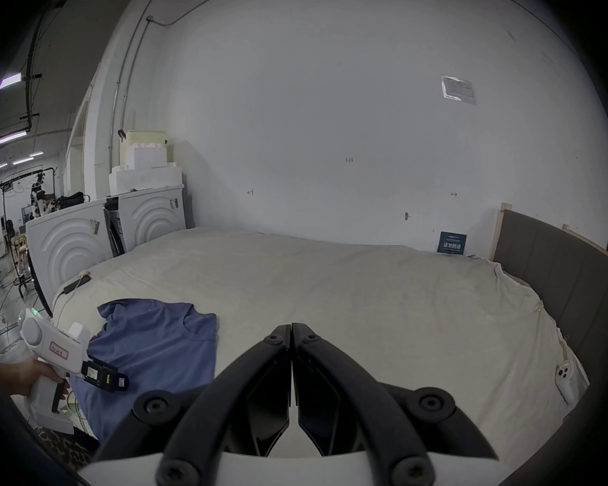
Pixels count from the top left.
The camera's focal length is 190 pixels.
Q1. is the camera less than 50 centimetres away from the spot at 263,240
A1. Nope

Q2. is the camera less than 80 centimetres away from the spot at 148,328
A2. Yep

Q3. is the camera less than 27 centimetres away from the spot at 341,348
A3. Nope

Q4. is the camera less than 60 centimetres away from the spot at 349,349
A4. Yep

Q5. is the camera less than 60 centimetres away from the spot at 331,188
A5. Nope

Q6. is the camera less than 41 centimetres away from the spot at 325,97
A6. Nope

